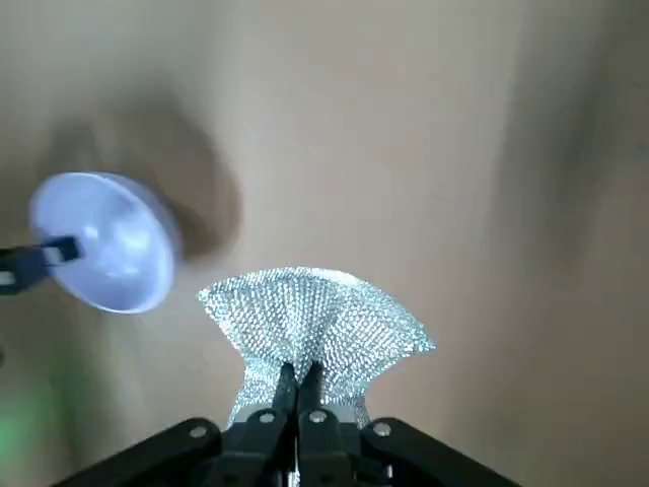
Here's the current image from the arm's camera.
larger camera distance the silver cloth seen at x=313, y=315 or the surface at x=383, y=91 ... surface at x=383, y=91
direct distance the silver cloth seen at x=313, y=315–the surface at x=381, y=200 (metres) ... 0.228
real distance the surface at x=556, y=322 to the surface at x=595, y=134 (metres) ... 0.173
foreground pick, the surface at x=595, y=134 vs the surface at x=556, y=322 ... surface at x=595, y=134
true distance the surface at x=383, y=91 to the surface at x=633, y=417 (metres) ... 0.405
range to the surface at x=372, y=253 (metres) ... 0.377
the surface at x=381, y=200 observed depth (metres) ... 0.357
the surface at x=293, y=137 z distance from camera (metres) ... 0.350
